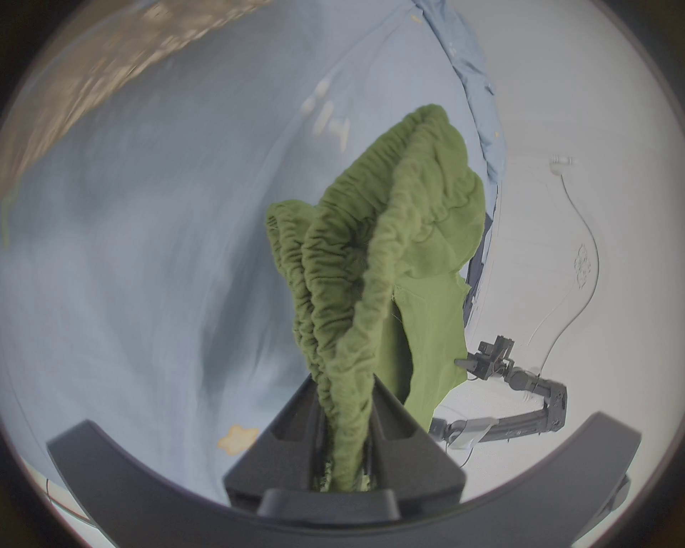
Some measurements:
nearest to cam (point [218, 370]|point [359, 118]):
Point [218, 370].
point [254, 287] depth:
0.094 m.
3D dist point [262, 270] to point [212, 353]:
0.054 m.
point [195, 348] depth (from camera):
0.076 m.
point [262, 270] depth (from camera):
0.096 m.
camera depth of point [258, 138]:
0.076 m.
